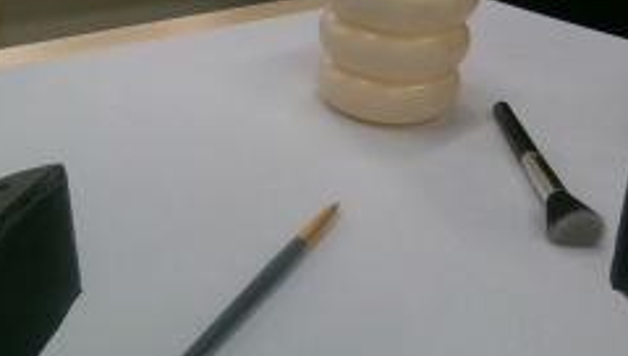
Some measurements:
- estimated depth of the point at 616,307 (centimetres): 25.4
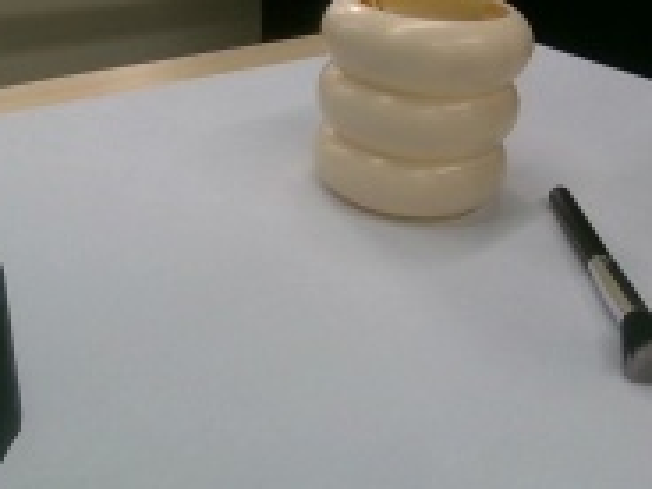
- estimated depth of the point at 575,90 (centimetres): 58.5
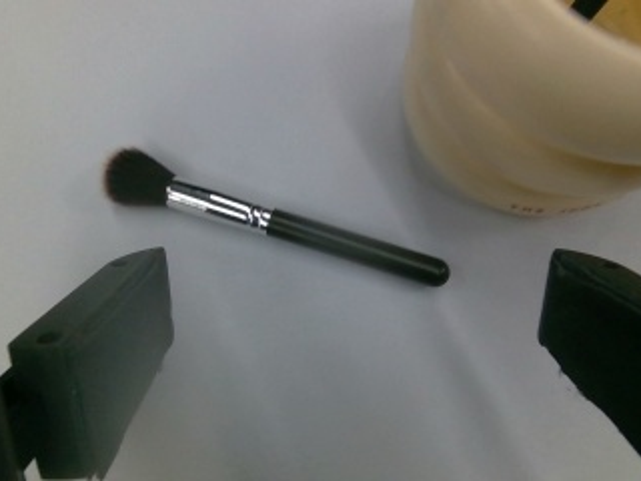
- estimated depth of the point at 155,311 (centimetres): 8.8
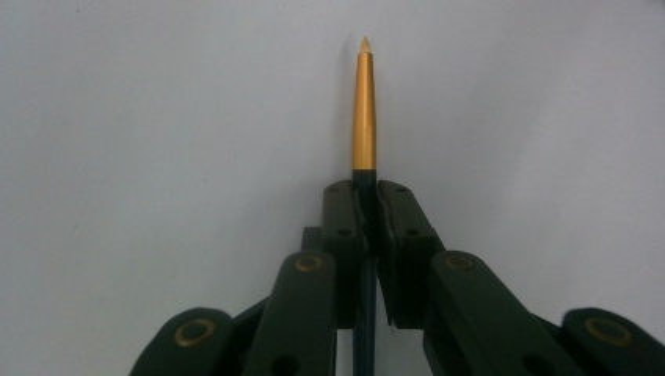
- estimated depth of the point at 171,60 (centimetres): 10.4
